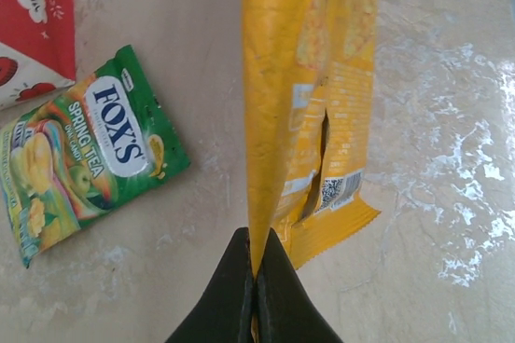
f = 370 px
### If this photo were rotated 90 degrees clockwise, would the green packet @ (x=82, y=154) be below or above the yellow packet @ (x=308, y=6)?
above

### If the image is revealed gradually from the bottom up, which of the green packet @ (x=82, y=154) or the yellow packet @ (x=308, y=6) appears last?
the yellow packet

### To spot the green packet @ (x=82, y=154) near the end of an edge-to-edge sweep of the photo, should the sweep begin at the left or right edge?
right

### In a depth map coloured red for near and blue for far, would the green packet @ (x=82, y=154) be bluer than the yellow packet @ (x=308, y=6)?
yes

